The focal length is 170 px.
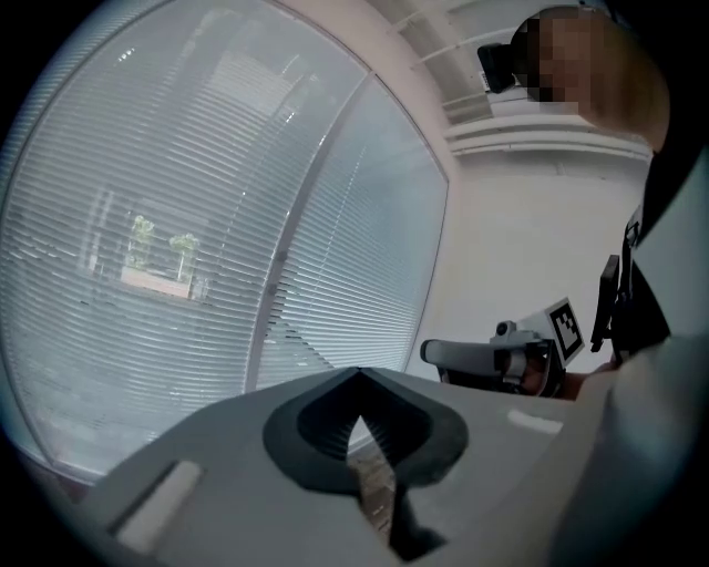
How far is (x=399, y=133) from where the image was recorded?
78.1cm

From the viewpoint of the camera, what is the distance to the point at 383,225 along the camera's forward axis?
796 mm

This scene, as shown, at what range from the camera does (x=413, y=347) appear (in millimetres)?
1182

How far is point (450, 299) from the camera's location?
44.53 inches

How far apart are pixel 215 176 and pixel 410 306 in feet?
3.75

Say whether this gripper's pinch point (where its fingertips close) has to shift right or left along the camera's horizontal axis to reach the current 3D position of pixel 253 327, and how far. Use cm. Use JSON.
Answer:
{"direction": "left", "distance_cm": 32.9}

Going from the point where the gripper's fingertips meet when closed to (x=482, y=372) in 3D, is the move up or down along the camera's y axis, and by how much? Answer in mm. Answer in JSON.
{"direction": "down", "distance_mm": 24}

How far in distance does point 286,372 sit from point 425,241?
1109 millimetres

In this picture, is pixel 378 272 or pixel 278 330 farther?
pixel 378 272

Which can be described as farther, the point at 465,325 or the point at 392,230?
the point at 465,325

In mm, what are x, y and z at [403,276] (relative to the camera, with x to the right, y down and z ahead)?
(279, -38, 966)

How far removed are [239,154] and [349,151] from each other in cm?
43.3

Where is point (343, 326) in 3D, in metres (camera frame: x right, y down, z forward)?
(-0.055, 0.190, 0.717)

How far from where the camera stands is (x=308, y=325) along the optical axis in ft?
1.96

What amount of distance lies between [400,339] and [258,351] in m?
0.85

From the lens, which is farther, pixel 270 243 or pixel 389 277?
pixel 389 277

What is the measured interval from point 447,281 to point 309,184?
1.12 meters

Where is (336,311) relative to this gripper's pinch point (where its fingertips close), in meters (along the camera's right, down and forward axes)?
(-0.092, 0.066, 0.569)

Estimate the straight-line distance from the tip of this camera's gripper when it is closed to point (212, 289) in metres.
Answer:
0.49

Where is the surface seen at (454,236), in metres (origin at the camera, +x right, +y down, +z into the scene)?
(0.797, -0.378, 1.221)

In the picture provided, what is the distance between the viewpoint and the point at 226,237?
389 mm

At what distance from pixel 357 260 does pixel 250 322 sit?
18.58 inches

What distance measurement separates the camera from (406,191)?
0.88 metres

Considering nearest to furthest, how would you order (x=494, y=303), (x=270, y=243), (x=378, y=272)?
(x=270, y=243), (x=378, y=272), (x=494, y=303)

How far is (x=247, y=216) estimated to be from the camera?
416mm

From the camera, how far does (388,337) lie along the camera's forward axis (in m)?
0.96

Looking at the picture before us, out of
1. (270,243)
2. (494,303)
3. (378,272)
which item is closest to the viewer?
(270,243)
